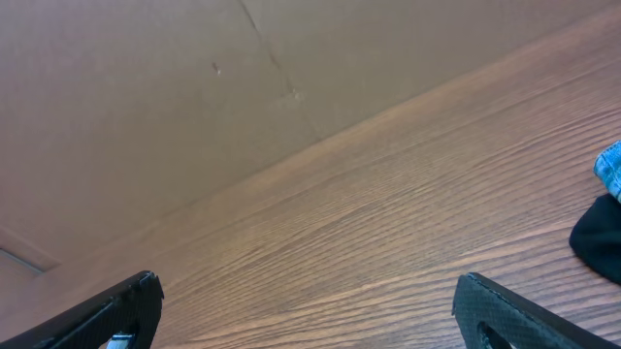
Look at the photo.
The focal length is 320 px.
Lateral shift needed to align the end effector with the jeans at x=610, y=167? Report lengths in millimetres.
220 millimetres to the right.
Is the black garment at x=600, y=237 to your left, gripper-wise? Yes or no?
no
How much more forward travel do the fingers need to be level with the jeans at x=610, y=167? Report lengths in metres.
0.138 metres along the approach axis.
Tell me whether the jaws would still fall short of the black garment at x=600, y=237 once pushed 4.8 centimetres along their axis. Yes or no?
yes
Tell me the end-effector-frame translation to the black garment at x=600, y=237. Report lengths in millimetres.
The gripper should go 203 millimetres to the right, 60 millimetres down and 109 millimetres forward.
